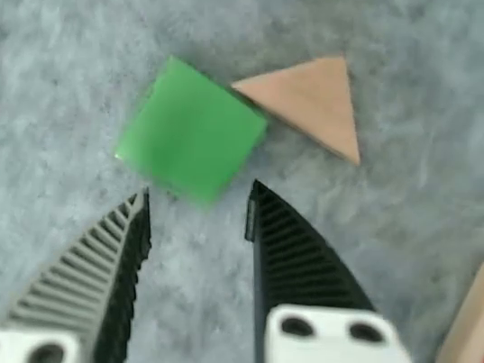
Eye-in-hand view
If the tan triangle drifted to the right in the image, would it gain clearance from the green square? Yes
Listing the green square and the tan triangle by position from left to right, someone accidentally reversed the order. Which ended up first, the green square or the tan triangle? The tan triangle
